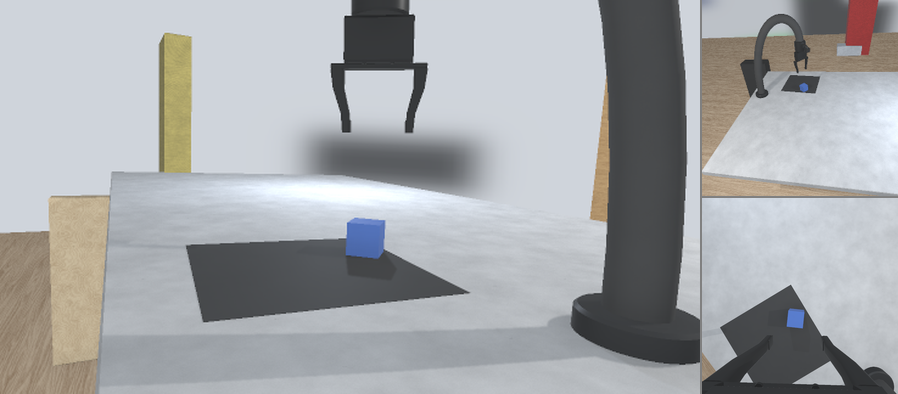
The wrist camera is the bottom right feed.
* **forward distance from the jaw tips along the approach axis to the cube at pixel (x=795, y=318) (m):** 0.114
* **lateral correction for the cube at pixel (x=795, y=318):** left
